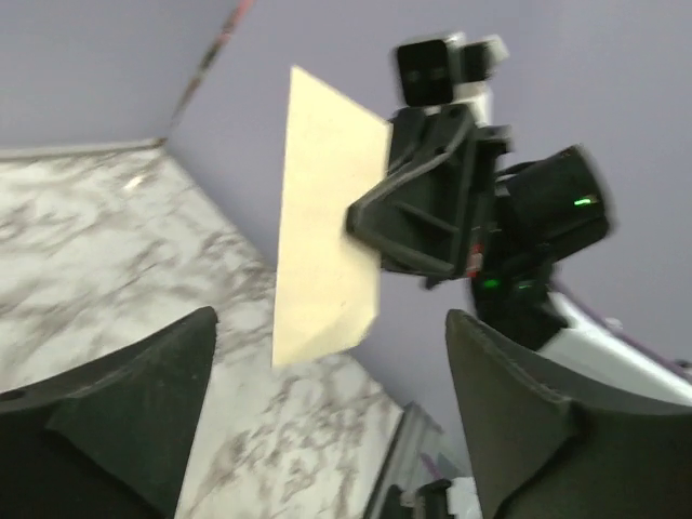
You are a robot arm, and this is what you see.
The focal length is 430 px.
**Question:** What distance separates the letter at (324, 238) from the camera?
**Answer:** Around 0.171m.

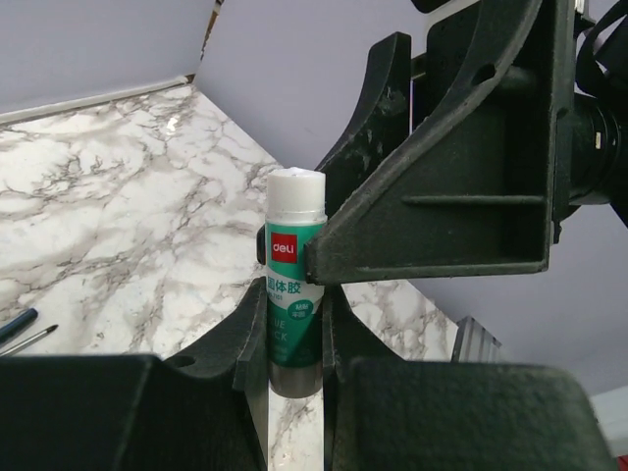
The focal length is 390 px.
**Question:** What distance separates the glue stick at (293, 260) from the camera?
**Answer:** Around 0.114m.

